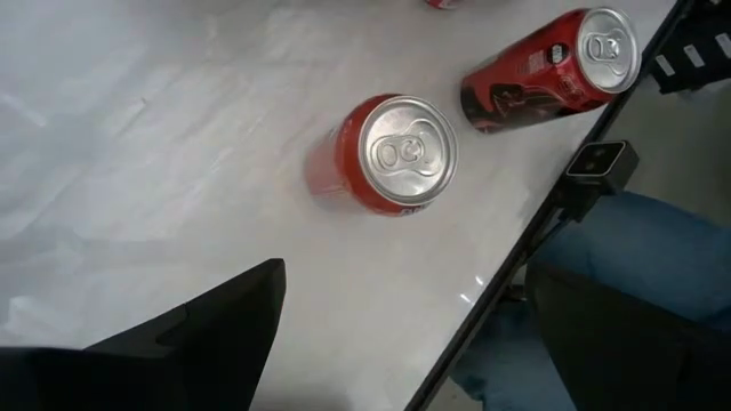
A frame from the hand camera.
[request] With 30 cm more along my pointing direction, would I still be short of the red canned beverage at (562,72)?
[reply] No
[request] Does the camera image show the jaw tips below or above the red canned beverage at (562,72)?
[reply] Below
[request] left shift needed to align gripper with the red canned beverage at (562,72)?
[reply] No
